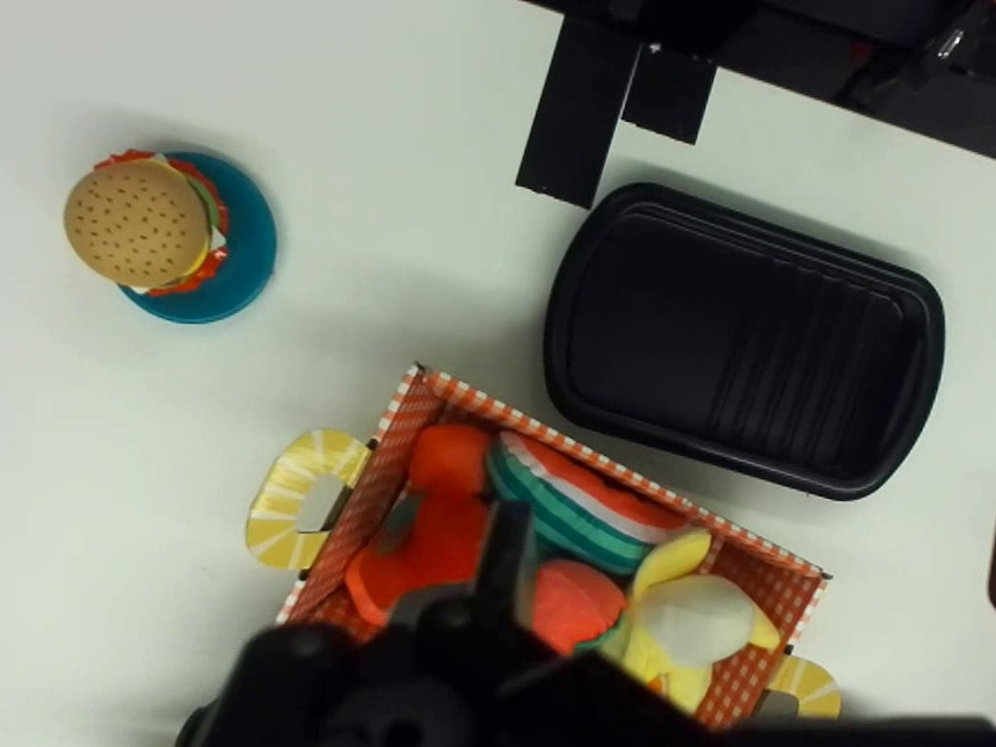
Which way must the ribbed black tray @ column 648, row 335 move to reach the round orange-red plush toy, left or right?
left
Is the ribbed black tray @ column 648, row 335 more than 10 centimeters in width?
yes
From the ribbed black tray @ column 648, row 335, which vertical direction in the image leads to the round orange-red plush toy? Say up or down.
down
